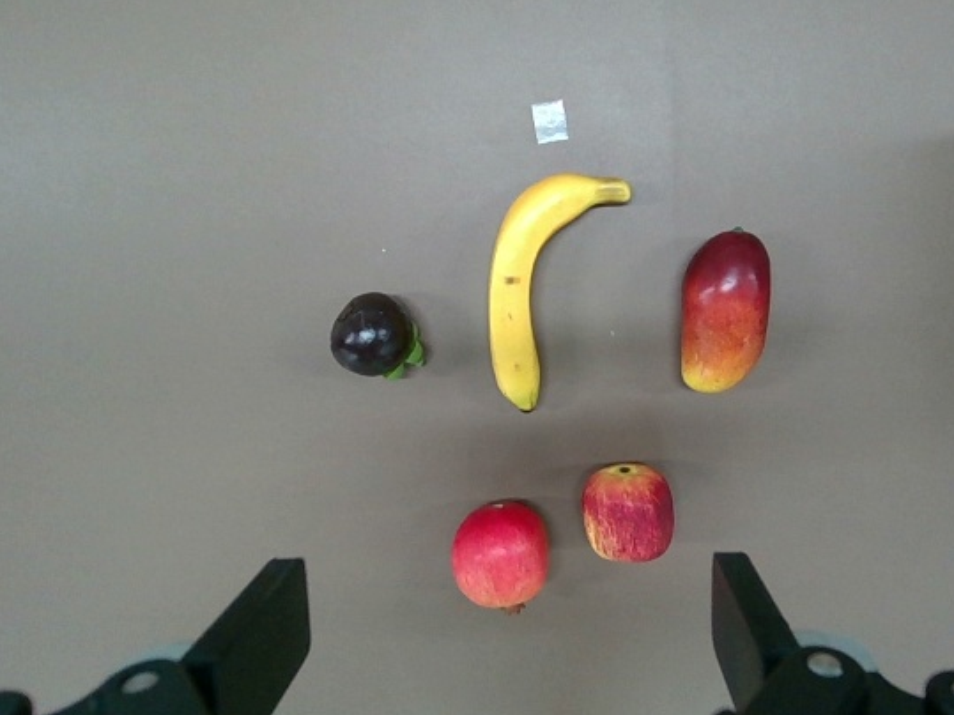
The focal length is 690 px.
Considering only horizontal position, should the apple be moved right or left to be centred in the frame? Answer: left
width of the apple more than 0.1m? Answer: no
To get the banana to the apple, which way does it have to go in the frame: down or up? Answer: down
